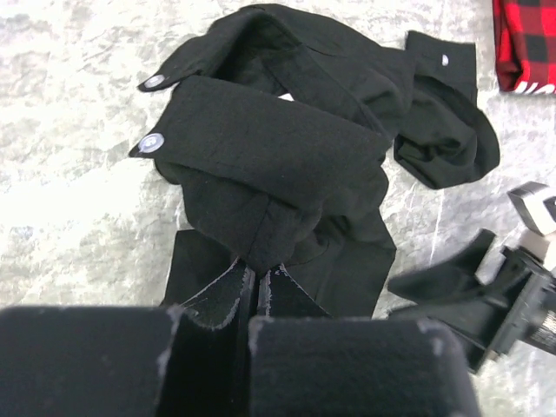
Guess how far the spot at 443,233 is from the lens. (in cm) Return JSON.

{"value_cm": 41.3}

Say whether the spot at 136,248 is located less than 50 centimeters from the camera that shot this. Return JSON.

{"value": true}

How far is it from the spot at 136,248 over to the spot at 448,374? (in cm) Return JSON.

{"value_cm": 29.0}

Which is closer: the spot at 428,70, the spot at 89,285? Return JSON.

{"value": "spot at 89,285"}

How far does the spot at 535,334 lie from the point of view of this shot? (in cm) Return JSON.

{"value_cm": 28.4}

